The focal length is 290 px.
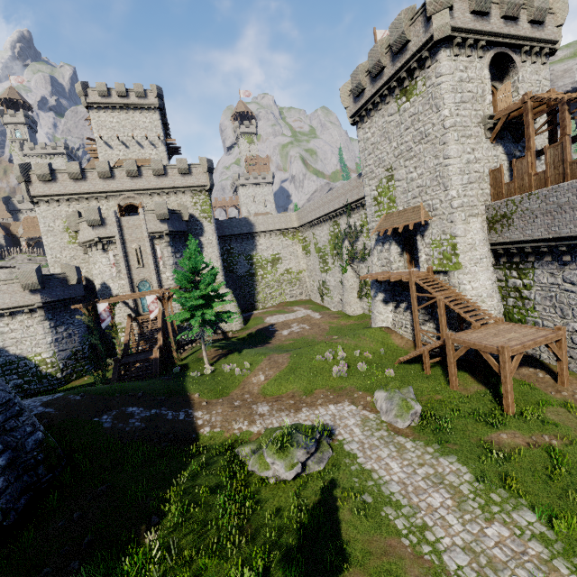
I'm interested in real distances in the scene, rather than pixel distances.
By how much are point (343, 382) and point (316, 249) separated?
29899 millimetres

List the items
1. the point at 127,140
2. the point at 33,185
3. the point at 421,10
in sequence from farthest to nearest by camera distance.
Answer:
1. the point at 127,140
2. the point at 33,185
3. the point at 421,10

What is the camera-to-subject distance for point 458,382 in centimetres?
1664

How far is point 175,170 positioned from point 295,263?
953 inches

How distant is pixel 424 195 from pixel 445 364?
38.8 ft

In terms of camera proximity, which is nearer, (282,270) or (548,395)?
(548,395)

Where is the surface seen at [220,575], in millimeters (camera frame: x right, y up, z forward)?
(-1833, -7733, 7770)

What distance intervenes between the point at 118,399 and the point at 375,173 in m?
25.7

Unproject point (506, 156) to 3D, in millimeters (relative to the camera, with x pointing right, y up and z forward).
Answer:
(14681, 8906, 19453)

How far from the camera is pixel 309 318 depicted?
3866cm

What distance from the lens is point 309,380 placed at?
2020 cm

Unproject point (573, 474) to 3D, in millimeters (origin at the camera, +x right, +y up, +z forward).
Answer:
(9922, -6473, 10031)

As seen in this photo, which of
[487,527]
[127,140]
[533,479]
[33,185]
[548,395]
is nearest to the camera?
[487,527]

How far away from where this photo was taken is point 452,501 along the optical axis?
9.71 metres

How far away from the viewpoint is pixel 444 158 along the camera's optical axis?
18.6 m

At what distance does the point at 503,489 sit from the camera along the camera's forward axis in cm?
973

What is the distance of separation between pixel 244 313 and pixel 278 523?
1497 inches

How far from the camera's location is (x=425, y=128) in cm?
1958

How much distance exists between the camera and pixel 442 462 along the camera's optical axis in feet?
37.3

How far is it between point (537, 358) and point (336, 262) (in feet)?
85.7

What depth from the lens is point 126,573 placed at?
25.3 feet

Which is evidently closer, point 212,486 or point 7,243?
point 212,486

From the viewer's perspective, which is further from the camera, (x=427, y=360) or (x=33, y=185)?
(x=33, y=185)
